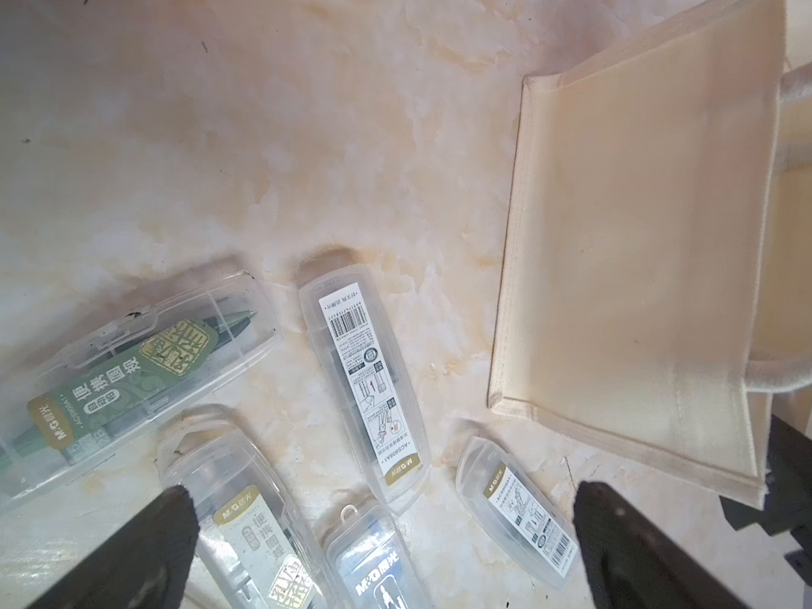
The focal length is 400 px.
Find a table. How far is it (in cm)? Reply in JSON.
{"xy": [112, 127], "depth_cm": 18.6}
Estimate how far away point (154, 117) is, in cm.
19.4
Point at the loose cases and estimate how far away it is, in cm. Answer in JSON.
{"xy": [363, 387], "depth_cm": 22.4}
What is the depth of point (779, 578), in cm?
50.8
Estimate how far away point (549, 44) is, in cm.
31.9
